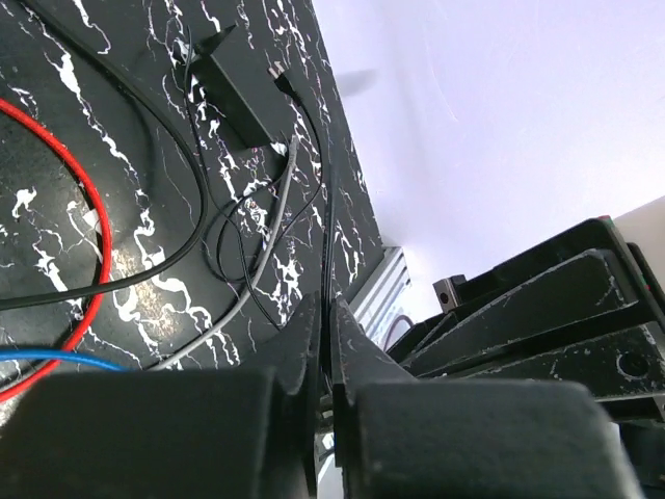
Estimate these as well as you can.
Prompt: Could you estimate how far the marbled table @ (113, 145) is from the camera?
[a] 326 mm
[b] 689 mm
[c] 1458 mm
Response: [a] 326 mm

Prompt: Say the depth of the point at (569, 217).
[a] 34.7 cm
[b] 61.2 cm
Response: [b] 61.2 cm

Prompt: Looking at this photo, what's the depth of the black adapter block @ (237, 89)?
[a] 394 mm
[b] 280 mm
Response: [a] 394 mm

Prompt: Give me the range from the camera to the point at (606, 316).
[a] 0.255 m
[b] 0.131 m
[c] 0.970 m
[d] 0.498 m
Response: [b] 0.131 m

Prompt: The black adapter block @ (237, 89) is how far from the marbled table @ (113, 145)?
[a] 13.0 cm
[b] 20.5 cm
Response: [a] 13.0 cm

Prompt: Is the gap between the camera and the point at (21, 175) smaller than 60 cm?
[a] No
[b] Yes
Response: [b] Yes

